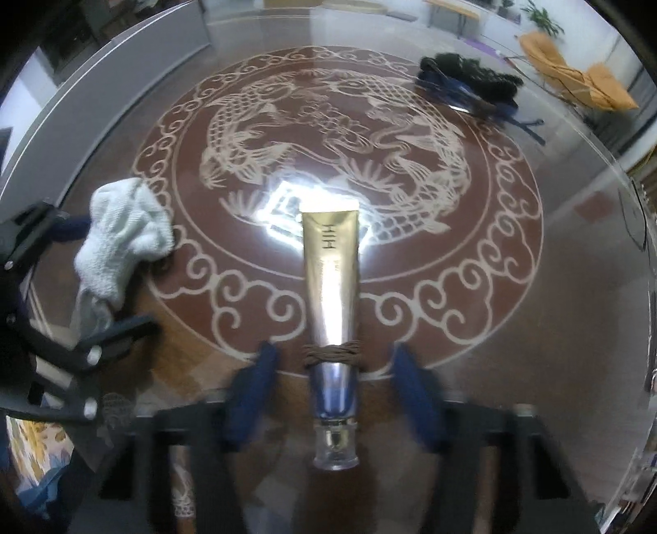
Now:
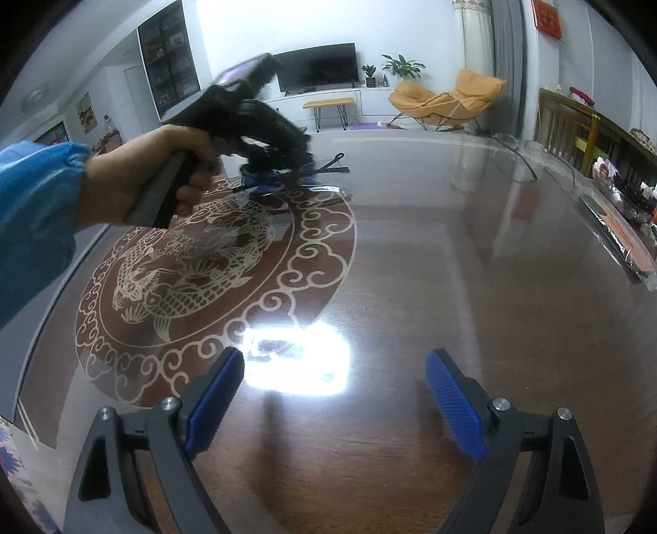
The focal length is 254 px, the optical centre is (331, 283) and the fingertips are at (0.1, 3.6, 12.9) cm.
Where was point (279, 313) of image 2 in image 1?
[476, 295]
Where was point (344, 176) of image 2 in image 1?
[535, 144]
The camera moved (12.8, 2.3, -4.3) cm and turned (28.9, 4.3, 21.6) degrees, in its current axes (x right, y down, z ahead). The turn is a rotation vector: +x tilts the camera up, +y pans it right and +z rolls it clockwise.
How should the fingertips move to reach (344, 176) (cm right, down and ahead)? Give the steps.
In image 1: (535, 144)
Lens distortion: too large to triangulate
Depth ≈ 30.8 cm
Right of the camera ≈ 1.7 cm
Down from the camera ≈ -13.9 cm
Offset = (right, down, depth) − fingertips = (1.7, -13.9, 30.8) − (0.1, 3.6, 12.9) = (1.6, -17.5, 17.9) cm
Between the fingers? no
